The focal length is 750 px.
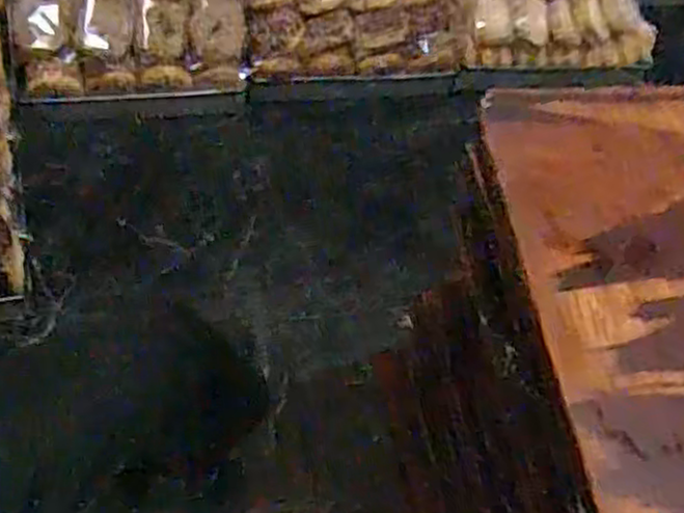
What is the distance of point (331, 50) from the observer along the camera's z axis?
140.1cm

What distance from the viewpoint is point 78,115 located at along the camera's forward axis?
1288 millimetres

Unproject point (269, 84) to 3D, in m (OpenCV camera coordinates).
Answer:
(-0.138, -0.311, 1.386)

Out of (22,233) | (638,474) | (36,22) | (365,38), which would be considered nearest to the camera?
(638,474)

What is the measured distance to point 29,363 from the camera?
1059 mm

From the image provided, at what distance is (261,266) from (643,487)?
2.976ft

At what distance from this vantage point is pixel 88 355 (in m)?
1.070

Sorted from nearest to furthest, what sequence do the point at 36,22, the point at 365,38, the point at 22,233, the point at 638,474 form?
the point at 638,474 → the point at 22,233 → the point at 36,22 → the point at 365,38

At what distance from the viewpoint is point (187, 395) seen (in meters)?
1.117

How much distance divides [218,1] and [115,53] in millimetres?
201

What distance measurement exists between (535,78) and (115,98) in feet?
2.736

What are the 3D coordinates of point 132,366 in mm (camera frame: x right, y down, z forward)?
(-317, 164, 1094)

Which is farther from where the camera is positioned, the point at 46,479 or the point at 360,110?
the point at 360,110

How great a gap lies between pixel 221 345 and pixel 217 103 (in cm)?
46.2

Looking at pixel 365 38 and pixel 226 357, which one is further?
pixel 365 38

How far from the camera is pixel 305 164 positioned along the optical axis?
1.351 metres

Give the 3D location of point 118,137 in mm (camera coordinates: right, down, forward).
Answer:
(-399, -211, 1311)

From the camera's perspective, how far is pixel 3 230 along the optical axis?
1.023 meters

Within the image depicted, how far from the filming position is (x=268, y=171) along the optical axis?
134.4cm

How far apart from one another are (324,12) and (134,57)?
35.3 cm

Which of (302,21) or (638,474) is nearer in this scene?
(638,474)

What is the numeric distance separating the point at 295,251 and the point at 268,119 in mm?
290

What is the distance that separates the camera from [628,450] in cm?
36.7
